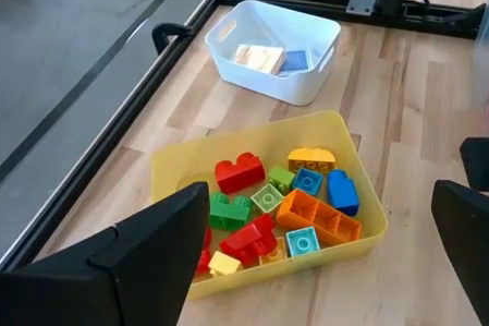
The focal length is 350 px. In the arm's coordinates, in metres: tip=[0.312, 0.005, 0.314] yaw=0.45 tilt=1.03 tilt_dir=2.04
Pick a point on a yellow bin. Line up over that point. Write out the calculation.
Yellow bin: pixel (283, 210)
Where the gripper would land: below the picture
Offset right in the picture ≈ -0.030 m
Offset up in the picture ≈ 0.132 m
Picture right, in the arm's axes = (cos(yaw), sin(yaw)) = (cos(0.45), sin(0.45)) = (0.900, 0.435)
Picture up, in the arm's axes = (-sin(yaw), cos(yaw)) = (-0.435, 0.900)
Move = offset right · picture right + offset up · picture up = -0.030 · (0.900, 0.435) + 0.132 · (-0.435, 0.900) = (-0.084, 0.106) m
Target = tip + move = (0.312, 0.005) + (-0.084, 0.106) = (0.228, 0.111) m
Length of the move = √((-0.084)² + 0.106²) = 0.135 m
Lined up to begin with (within 0.02 m)? 0.135 ≥ 0.02, so no
